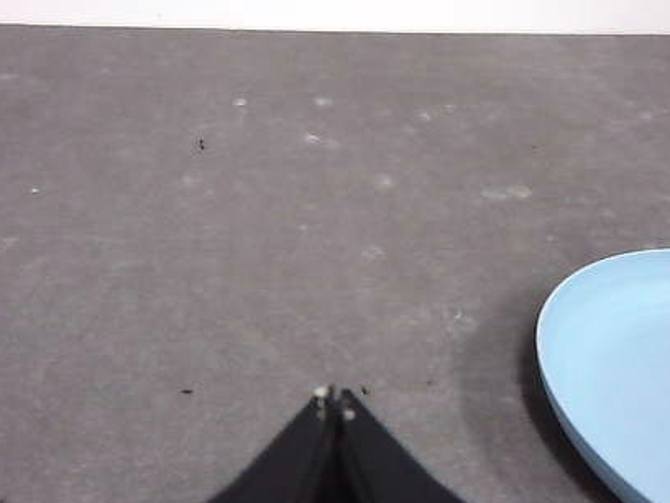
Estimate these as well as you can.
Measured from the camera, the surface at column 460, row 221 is 434 millimeters away.
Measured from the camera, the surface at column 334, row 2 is 748 millimeters away.
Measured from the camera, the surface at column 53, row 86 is 578 millimeters away.
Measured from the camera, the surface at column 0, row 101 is 546 millimeters away.
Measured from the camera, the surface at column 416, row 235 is 417 millimeters away.
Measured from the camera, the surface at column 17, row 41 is 661 millimeters away.
